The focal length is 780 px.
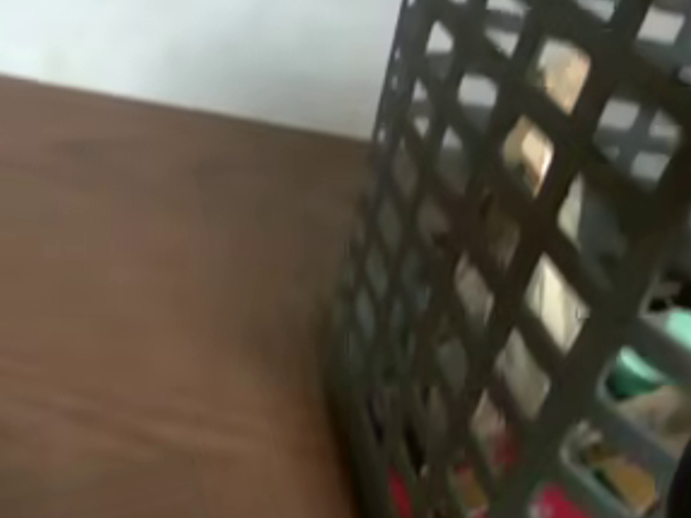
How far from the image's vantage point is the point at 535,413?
0.212m

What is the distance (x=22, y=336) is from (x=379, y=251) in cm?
17.7

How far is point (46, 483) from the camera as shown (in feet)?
0.988

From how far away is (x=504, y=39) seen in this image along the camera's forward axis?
0.778 ft

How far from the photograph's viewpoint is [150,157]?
53.2 centimetres

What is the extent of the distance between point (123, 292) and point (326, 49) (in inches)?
11.36

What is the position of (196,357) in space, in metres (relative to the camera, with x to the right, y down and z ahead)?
(-0.075, 0.049, 0.387)

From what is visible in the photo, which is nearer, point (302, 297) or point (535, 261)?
point (535, 261)

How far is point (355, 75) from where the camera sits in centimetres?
62.6

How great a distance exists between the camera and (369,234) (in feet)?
1.101

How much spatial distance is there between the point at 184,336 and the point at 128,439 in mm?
77

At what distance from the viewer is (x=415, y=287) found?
0.945 feet

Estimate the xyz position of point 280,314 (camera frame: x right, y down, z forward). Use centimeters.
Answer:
(-3.7, 3.0, 43.7)

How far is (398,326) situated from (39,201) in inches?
10.17

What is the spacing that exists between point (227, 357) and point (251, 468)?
69 mm

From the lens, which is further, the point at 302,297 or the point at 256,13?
the point at 256,13

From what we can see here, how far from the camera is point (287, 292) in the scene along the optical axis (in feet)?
1.493

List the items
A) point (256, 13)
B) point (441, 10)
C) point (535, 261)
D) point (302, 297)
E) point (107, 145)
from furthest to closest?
1. point (256, 13)
2. point (107, 145)
3. point (302, 297)
4. point (441, 10)
5. point (535, 261)

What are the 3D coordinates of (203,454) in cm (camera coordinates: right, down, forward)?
(-6.3, 8.5, 34.0)

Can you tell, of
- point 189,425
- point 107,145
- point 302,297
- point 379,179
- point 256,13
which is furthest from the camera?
point 256,13

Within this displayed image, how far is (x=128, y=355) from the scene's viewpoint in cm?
37.3

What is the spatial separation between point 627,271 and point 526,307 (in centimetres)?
4.3

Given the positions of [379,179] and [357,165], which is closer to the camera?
[379,179]
